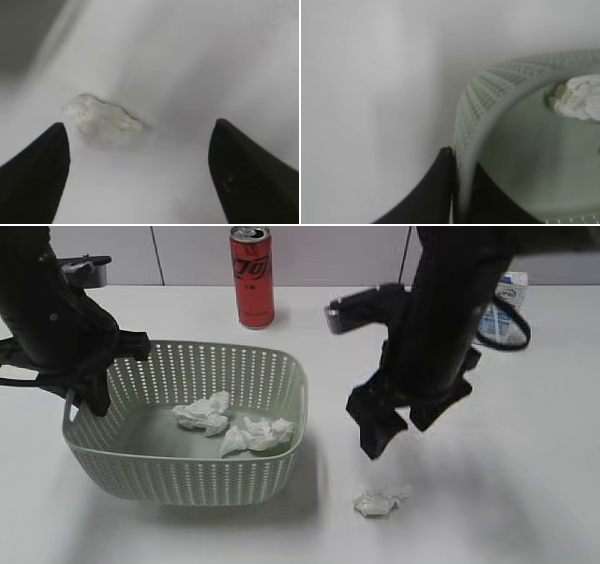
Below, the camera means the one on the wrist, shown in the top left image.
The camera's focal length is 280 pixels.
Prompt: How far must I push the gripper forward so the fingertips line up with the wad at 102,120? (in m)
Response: ~0.089 m

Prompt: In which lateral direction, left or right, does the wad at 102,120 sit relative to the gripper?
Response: left

